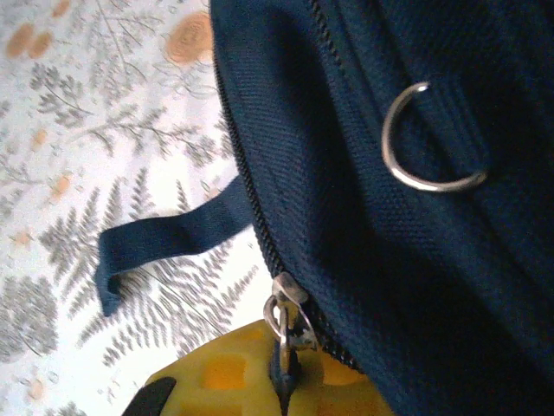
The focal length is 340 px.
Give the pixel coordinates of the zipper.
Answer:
[247,186]

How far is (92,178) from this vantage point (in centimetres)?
21.3

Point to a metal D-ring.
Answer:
(428, 139)

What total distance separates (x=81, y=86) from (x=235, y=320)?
216mm

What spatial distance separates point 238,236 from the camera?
0.522 feet

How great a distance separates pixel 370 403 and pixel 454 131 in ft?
0.224

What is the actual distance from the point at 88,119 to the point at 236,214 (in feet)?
0.493

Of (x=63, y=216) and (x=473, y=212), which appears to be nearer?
(x=473, y=212)

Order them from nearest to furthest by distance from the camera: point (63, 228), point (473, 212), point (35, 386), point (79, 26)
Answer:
point (473, 212)
point (35, 386)
point (63, 228)
point (79, 26)

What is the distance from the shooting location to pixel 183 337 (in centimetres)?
15.5

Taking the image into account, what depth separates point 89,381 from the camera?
0.551ft

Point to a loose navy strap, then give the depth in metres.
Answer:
(173, 237), 0.161 metres

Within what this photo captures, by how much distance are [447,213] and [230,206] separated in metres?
0.101

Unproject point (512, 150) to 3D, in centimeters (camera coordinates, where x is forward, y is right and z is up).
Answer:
(8.5, 5.9, 1.4)

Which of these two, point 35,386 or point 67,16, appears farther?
point 67,16

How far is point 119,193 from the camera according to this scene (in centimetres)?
19.9

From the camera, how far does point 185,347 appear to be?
0.153m

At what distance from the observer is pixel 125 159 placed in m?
0.207

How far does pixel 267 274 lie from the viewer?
148 mm

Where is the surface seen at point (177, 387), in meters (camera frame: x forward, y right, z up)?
(0.060, -0.018, -0.032)
